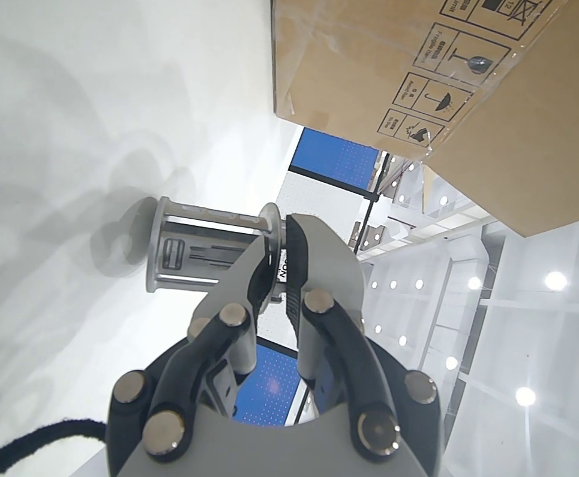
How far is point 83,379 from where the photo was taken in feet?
0.471

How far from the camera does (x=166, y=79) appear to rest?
11.6 cm

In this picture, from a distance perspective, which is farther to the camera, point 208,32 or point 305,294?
point 208,32

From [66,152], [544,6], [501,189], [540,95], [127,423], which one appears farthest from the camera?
[501,189]

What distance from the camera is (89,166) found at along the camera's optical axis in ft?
0.320

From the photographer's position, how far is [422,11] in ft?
0.495

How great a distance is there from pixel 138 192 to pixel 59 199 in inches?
1.56

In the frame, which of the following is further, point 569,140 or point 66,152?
point 569,140

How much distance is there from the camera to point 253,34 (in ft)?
0.580

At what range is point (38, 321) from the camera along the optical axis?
0.102 metres

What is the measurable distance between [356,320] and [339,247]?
27 mm

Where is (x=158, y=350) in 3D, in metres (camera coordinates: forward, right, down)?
(0.233, -0.105, 0.090)

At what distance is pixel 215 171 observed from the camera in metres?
0.206

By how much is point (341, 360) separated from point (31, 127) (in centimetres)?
10.2

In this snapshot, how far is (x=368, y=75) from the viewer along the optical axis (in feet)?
0.681

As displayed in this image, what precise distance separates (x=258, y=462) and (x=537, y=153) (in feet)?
0.820

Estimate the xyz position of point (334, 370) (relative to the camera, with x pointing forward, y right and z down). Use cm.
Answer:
(7.6, 1.1, 3.4)

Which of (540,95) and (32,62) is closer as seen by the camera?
(32,62)

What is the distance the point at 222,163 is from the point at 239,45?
81 millimetres

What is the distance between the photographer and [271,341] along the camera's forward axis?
2303 mm

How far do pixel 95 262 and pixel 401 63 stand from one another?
0.216 m

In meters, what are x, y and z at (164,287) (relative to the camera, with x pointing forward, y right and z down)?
(0.134, -0.058, 0.023)

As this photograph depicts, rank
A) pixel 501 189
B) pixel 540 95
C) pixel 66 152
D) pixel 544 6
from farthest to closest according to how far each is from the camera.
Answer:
pixel 501 189 > pixel 540 95 > pixel 544 6 > pixel 66 152
